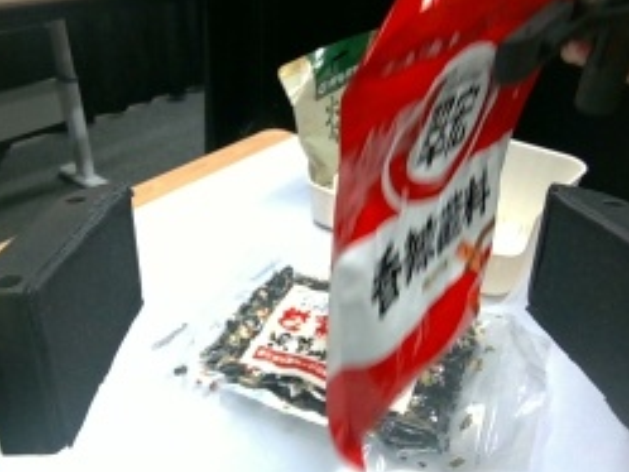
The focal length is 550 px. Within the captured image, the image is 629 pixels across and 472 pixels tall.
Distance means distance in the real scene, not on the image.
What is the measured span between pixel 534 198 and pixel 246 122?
1325 mm

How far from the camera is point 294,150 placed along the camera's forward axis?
2.436 feet

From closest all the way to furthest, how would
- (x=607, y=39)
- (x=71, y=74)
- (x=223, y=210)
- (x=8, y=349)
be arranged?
(x=8, y=349), (x=607, y=39), (x=223, y=210), (x=71, y=74)

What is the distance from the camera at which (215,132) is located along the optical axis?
5.737ft

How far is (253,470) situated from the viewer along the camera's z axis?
328mm

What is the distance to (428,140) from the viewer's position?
209 mm

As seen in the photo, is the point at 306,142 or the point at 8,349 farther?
the point at 306,142

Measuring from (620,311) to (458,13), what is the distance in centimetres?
13.8

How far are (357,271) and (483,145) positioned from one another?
8.6cm

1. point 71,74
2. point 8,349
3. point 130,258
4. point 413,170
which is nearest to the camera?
point 8,349

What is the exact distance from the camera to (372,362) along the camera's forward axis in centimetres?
23.5

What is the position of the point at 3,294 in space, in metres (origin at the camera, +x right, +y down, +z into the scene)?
(-0.039, 0.007, 0.067)

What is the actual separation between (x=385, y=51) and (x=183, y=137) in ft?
7.838

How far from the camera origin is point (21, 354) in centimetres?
7.0

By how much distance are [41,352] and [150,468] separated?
29.1cm

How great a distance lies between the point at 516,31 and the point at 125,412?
319 millimetres

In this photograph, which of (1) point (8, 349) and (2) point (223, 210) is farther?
(2) point (223, 210)

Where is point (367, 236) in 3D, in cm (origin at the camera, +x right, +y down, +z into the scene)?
(1.9, 0.0, 20.3)

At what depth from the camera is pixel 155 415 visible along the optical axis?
0.359 metres

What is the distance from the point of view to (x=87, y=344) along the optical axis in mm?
83

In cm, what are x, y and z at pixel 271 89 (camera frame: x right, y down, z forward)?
(-12.1, -40.9, 153.4)

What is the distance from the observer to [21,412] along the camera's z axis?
0.073 metres

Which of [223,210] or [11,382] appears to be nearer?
[11,382]
